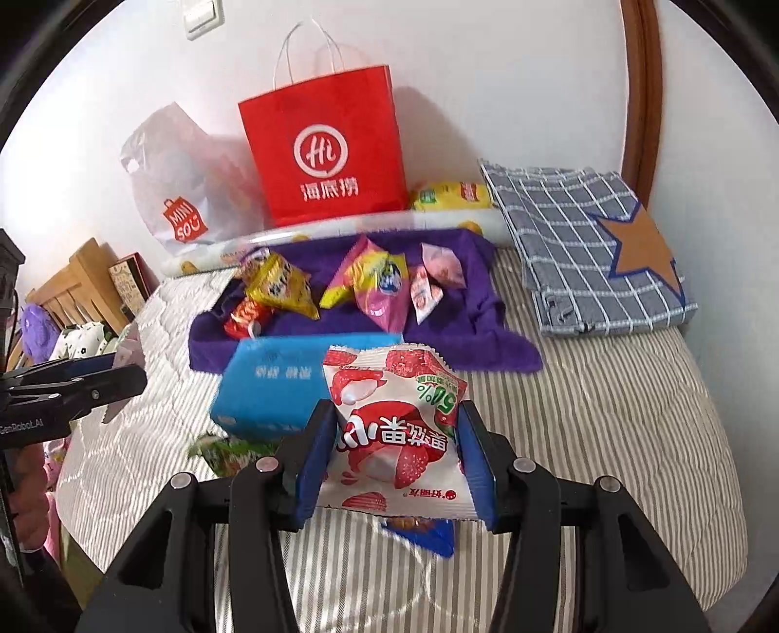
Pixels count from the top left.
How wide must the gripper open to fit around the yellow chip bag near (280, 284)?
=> The yellow chip bag near (280, 284) is approximately 52 millimeters in width.
